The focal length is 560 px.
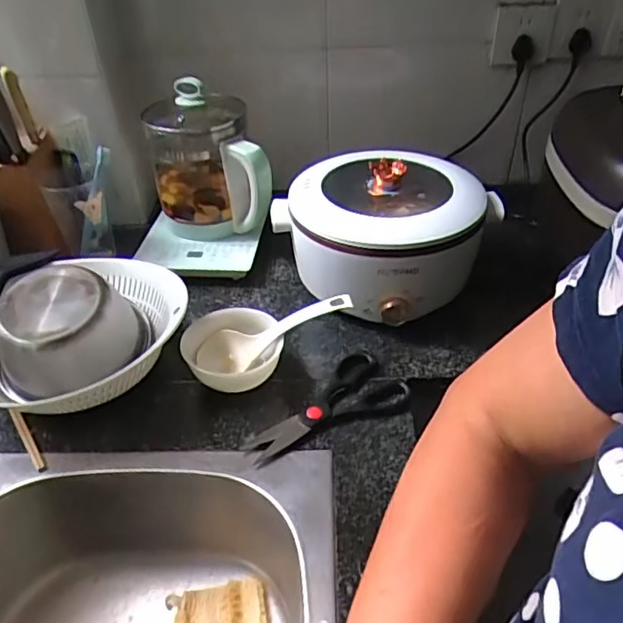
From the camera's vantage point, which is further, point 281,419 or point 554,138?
point 554,138

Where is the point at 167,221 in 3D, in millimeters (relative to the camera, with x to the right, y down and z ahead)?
(-230, -144, 895)

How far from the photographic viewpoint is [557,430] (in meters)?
0.291

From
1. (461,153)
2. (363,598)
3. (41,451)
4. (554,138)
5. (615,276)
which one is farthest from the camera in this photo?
(461,153)

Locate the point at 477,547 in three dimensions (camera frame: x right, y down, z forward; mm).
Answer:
(92, 131, 310)

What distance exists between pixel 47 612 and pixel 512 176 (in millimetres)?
980

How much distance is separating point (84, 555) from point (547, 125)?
965 millimetres

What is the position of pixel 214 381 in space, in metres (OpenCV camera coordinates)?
(-0.110, 0.080, 0.634)

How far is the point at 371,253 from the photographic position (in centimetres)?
67.0

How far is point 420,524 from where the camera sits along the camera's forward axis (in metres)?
0.318

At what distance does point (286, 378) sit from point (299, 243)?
178mm

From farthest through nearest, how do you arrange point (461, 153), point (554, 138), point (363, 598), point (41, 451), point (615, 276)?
1. point (461, 153)
2. point (554, 138)
3. point (41, 451)
4. point (363, 598)
5. point (615, 276)

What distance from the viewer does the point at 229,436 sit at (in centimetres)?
62.1

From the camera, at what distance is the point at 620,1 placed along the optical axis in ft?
2.997

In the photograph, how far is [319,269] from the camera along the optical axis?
2.396 ft

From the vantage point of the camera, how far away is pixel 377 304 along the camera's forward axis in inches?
28.24

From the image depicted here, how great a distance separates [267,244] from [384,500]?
47.0 cm

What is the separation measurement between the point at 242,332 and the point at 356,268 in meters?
0.162

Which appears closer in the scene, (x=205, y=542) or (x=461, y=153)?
(x=205, y=542)

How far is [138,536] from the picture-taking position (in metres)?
0.639

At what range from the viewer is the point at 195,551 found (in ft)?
2.128

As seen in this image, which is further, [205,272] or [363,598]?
[205,272]

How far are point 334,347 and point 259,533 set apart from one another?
23.6 centimetres
